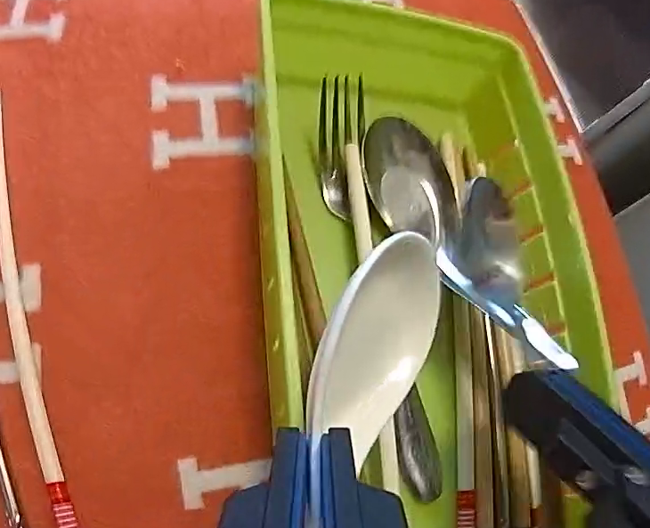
Find the distance between the surface at (4, 49) and the camera. I need it in centimetres. Round it. Leave out the unit.
Answer: 19
The surface at (637, 450) — depth (centimetres)? Round it. Leave out the unit.
Answer: 12
Is there a white ceramic soup spoon in view? Return a boolean.
Answer: true
